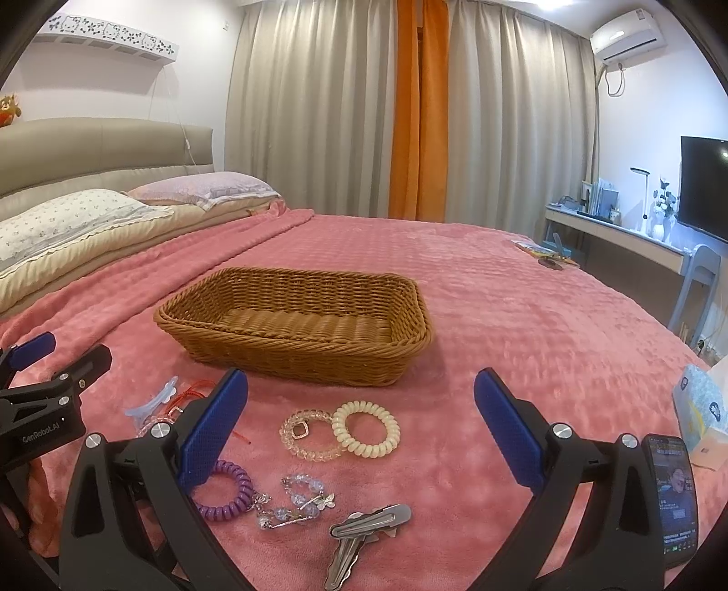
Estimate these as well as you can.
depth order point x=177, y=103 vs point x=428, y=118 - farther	point x=428, y=118
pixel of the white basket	no white basket in this image
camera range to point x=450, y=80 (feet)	5
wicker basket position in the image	x=291, y=359
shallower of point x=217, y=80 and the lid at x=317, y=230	not visible
